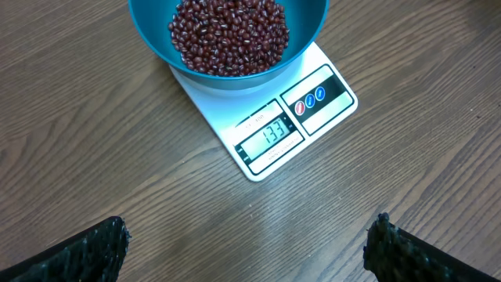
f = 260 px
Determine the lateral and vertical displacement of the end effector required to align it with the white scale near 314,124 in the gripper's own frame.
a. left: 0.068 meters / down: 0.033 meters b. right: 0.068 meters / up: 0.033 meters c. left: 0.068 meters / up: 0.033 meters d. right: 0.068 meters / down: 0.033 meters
d. right: 0.068 meters / down: 0.033 meters
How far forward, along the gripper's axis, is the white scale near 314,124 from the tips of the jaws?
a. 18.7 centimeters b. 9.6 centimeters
a. 18.7 centimeters
